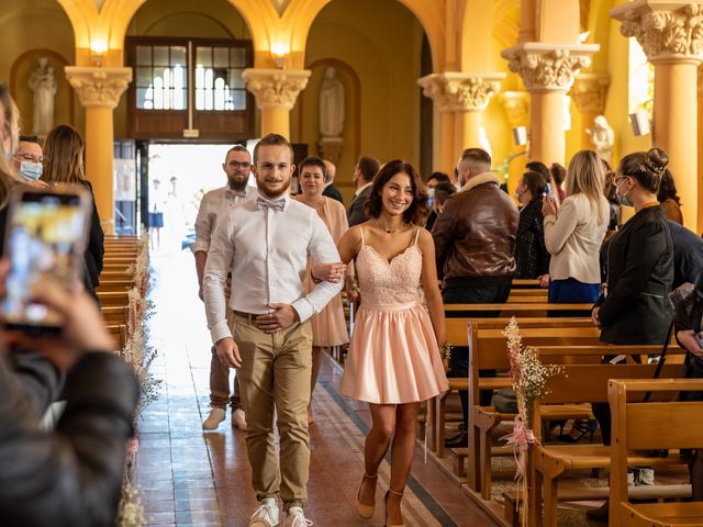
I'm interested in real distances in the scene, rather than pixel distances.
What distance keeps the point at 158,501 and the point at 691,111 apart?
23.6ft

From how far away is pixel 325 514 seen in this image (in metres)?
5.53

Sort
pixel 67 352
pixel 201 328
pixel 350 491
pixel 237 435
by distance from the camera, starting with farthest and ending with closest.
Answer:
pixel 201 328 > pixel 237 435 > pixel 350 491 > pixel 67 352

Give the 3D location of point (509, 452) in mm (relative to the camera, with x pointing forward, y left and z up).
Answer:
(6469, -962, -1157)

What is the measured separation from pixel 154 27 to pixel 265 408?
2388 centimetres

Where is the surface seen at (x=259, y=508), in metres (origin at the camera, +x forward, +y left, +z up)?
(4.97, 0.43, -1.15)

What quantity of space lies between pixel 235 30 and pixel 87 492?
26.8 metres

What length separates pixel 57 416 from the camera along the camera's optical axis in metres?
1.81

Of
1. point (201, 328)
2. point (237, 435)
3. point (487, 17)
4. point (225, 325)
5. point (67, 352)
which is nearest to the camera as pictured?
point (67, 352)

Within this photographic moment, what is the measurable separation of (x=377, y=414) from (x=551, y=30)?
10645 mm

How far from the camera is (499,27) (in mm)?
24219

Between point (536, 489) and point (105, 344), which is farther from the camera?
point (536, 489)

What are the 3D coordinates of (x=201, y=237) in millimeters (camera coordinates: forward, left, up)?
(6996, 990, 170)

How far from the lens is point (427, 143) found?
1103 inches

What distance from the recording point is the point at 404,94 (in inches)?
1117

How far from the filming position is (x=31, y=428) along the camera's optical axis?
54.6 inches

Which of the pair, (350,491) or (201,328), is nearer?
(350,491)

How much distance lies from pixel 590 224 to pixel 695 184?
143 inches

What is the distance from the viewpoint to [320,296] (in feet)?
16.0

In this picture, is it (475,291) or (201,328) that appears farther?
(201,328)

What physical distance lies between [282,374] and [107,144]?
56.1 feet

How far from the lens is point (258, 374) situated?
4.90 meters

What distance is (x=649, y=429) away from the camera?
13.4 feet
